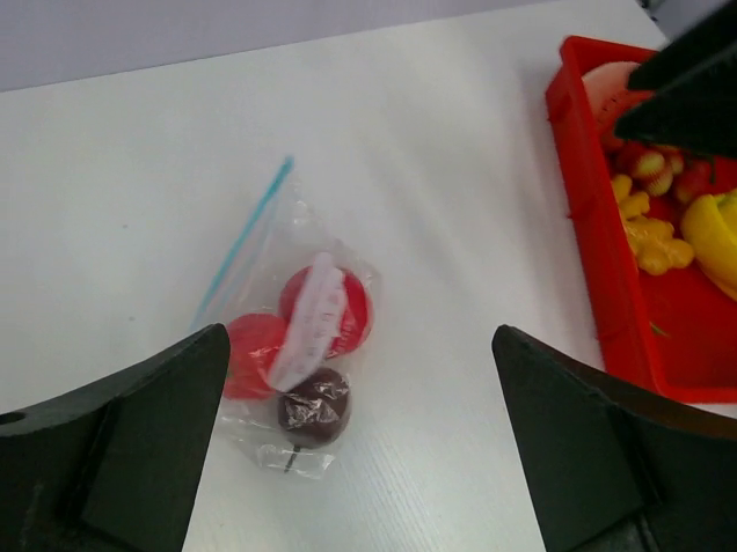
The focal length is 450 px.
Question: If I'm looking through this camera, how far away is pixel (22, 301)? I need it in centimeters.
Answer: Pixel (22, 301) sits about 38.1 centimetres away.

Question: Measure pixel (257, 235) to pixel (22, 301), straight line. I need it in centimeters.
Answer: They're about 20.6 centimetres apart.

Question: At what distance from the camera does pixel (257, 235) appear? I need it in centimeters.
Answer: Somewhere near 44.7 centimetres.

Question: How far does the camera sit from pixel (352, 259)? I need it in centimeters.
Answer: Its depth is about 45.7 centimetres.

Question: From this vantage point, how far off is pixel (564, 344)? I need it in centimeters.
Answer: About 46.7 centimetres from the camera.

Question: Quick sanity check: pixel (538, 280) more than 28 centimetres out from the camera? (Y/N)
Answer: Y

